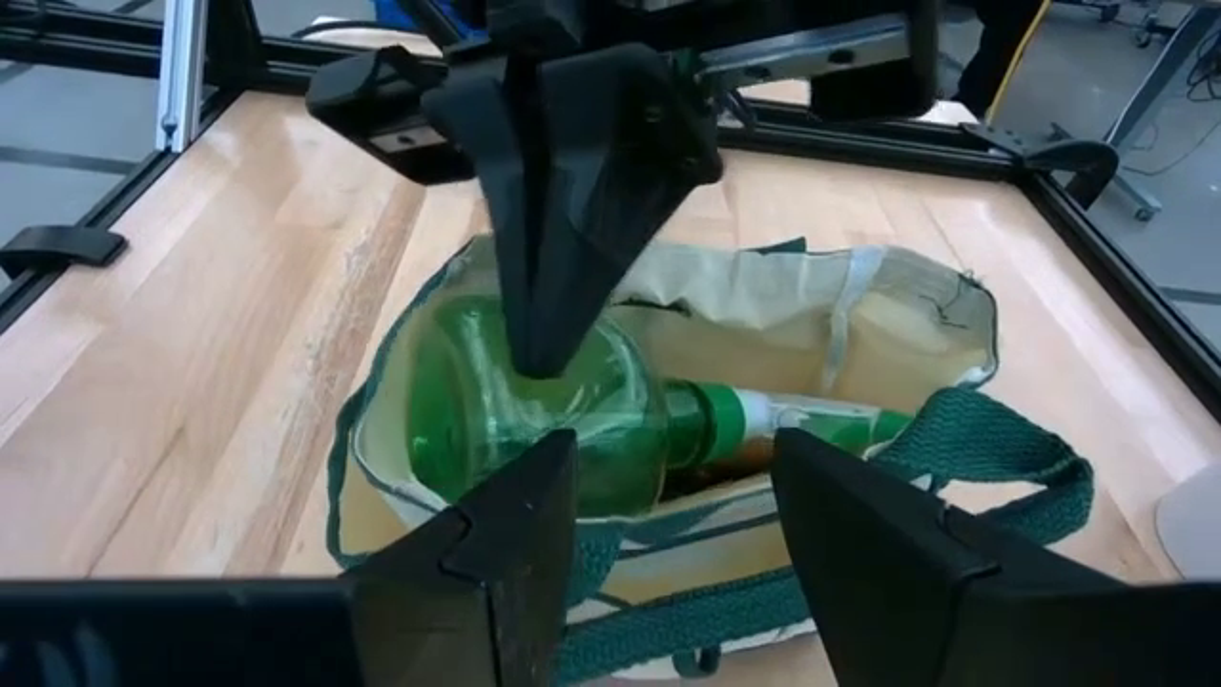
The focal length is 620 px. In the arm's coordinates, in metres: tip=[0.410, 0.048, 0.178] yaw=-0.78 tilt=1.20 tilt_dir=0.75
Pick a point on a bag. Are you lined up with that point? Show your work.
Bag: at (731, 331)
Spot straight below the gripper: below the picture
Error right in the picture: about 0.043 m
Error up in the picture: about 0.119 m
Picture right, in the arm's axes = (cos(yaw), sin(yaw)) = (cos(-0.78), sin(-0.78)) = (0.711, -0.703)
Picture up, in the arm's axes = (-sin(yaw), cos(yaw)) = (0.703, 0.711)
Move = error right * picture right + error up * picture up = 0.043 * (0.711, -0.703) + 0.119 * (0.703, 0.711) = (0.114, 0.054) m
New position = tip + move = (0.410, 0.048) + (0.114, 0.054) = (0.524, 0.102) m
Distance to move = sqrt(0.114^2 + 0.054^2) = 0.126 m
Lined up (within 0.02 m)? 0.126 >= 0.02, so no
